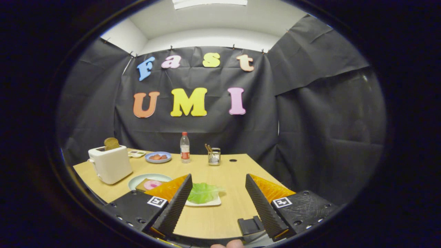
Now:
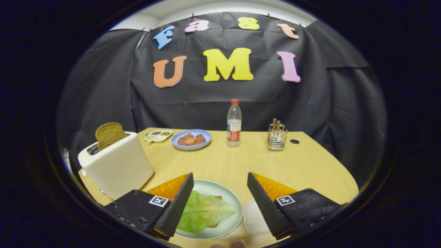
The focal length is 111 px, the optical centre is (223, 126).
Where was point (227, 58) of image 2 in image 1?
[188, 97]
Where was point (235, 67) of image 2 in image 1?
[194, 105]
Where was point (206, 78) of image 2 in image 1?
[172, 114]
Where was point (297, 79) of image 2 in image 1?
[242, 112]
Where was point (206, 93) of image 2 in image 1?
[171, 126]
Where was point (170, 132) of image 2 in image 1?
[144, 152]
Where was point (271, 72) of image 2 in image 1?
[221, 107]
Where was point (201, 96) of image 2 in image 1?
[167, 127]
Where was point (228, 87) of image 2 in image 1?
[188, 121]
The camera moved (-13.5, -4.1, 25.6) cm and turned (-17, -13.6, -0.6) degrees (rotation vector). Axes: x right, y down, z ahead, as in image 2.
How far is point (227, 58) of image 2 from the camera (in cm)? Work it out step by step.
In image 1: (188, 97)
Lens distortion: too large to triangulate
Depth ≈ 68.2 cm
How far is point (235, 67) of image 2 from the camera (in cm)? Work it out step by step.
In image 1: (194, 105)
Lens distortion: too large to triangulate
Depth ≈ 70.4 cm
